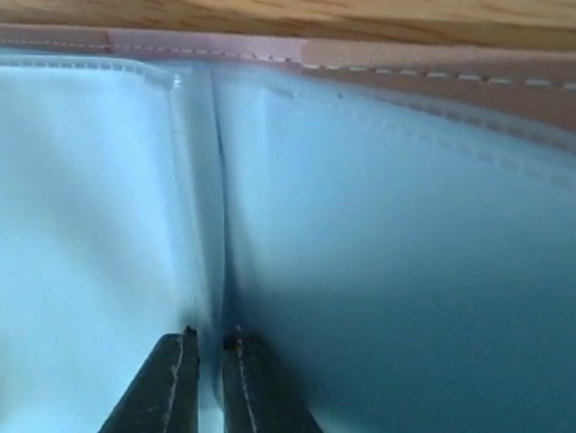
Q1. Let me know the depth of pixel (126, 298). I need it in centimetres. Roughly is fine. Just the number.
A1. 10

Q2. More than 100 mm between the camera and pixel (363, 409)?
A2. No

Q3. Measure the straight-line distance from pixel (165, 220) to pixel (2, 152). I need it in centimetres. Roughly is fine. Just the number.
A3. 3

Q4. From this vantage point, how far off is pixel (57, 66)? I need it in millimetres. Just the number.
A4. 90

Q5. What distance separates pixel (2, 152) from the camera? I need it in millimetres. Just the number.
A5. 100

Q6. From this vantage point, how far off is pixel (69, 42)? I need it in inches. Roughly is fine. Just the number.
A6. 4

